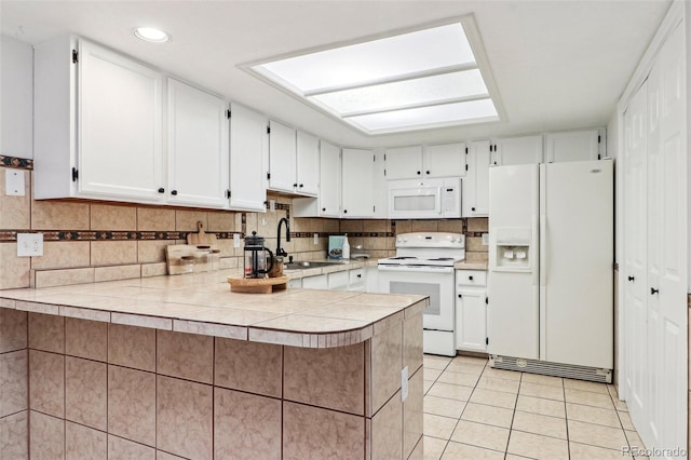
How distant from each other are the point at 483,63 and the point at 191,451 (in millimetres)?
2356

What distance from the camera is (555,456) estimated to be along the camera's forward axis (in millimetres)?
2178

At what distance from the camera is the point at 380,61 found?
2314mm

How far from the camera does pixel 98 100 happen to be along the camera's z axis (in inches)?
80.4

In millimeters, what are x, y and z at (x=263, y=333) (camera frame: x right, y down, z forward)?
(-231, 292, 1167)

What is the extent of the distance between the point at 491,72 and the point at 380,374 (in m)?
1.93

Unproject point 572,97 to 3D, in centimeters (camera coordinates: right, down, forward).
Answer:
(160, -93, 290)

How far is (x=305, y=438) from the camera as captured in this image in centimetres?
141

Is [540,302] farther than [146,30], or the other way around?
[540,302]

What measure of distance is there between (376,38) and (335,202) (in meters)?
2.47

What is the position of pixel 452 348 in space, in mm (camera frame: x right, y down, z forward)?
(1022, 1124, 3922)

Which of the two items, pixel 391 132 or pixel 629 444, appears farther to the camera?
pixel 391 132

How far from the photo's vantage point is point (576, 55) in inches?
87.8

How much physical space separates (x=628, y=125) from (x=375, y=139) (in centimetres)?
216

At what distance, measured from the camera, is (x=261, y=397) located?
1487 millimetres

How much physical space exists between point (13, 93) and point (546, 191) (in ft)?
11.8

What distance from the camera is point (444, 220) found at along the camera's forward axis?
180 inches

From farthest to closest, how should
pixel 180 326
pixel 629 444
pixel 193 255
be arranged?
pixel 193 255 > pixel 629 444 > pixel 180 326

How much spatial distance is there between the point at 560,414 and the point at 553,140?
2360 mm

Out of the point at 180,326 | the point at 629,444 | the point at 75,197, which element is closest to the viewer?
the point at 180,326

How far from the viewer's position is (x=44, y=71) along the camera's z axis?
2.02 meters

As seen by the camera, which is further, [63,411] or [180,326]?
[63,411]

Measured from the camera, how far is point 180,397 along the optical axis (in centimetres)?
165
